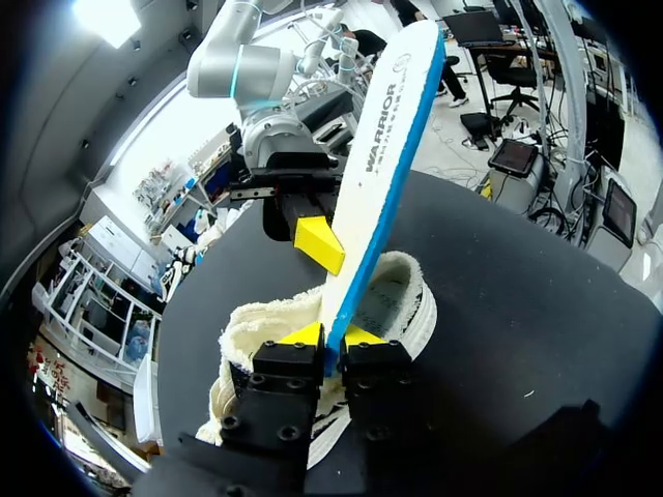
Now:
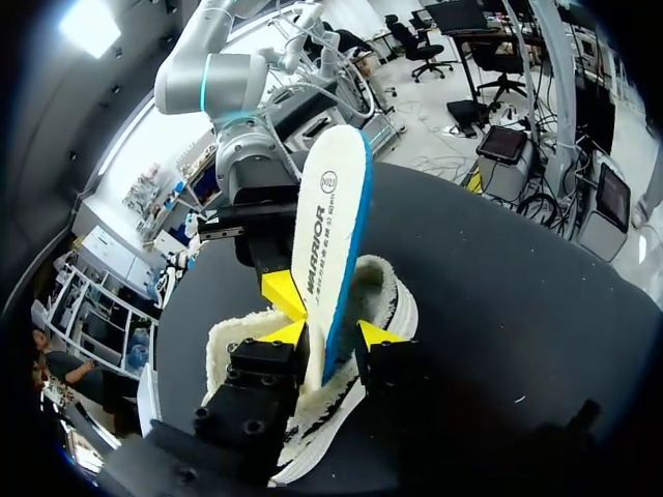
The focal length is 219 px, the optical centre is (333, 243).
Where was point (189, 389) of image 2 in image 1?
[190, 381]
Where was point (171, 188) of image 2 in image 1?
[182, 185]
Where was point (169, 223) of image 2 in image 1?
[178, 218]
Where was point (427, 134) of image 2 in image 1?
[440, 144]
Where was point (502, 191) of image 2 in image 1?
[512, 203]
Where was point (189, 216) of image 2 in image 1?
[199, 213]
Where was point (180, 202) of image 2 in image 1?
[190, 198]
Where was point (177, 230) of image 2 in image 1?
[186, 226]
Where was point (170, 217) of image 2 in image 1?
[179, 213]
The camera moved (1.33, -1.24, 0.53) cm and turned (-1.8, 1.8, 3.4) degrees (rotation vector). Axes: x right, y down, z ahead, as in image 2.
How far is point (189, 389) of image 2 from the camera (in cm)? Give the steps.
Same point in image 1: (190, 381)
Lens distortion: too large to triangulate
Depth: about 25.5 cm
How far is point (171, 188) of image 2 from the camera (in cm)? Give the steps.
Same point in image 1: (182, 185)
Lens distortion: too large to triangulate
Depth: about 336.4 cm
